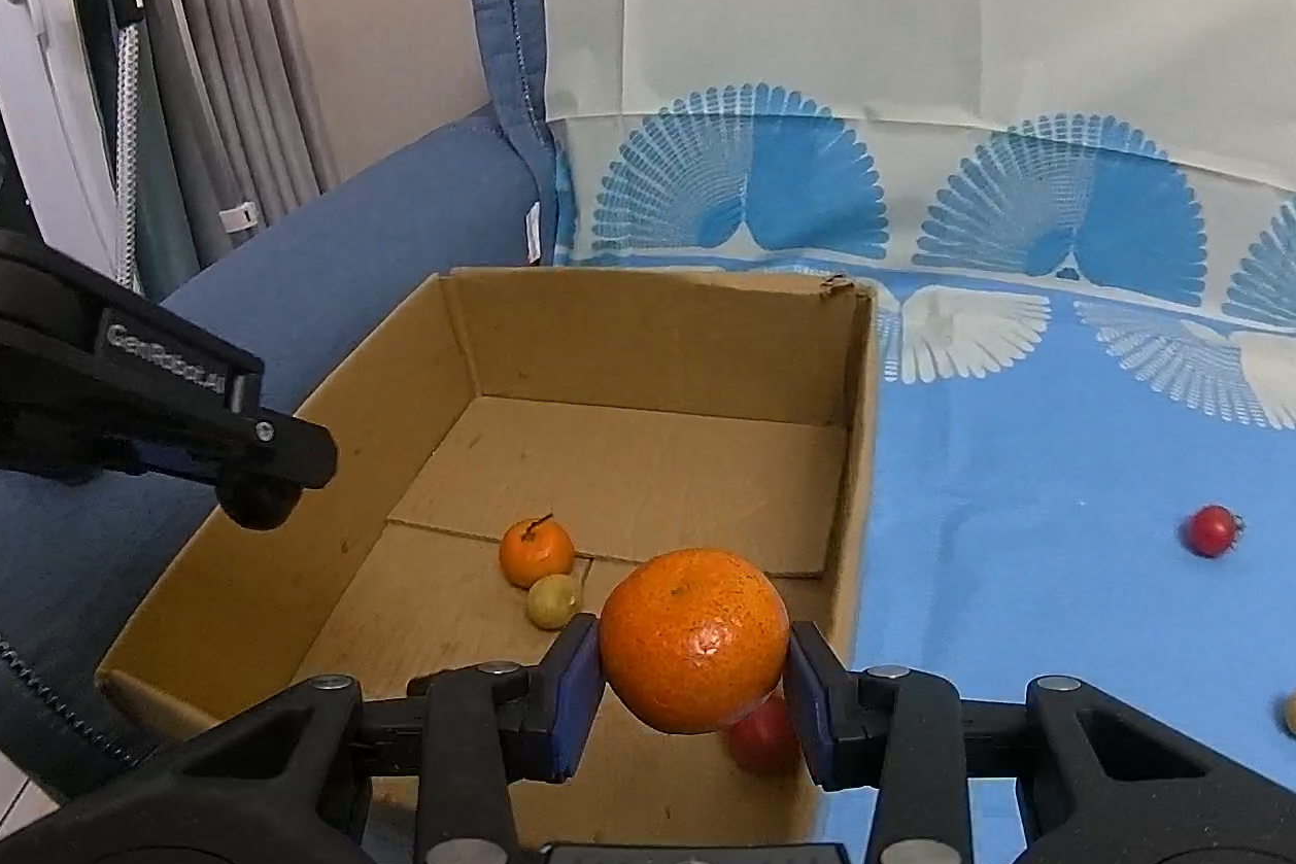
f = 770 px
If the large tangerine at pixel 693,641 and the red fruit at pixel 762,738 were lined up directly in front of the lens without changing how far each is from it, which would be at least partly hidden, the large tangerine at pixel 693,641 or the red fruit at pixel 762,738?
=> the red fruit
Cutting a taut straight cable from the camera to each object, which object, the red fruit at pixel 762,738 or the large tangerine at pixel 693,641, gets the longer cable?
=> the red fruit
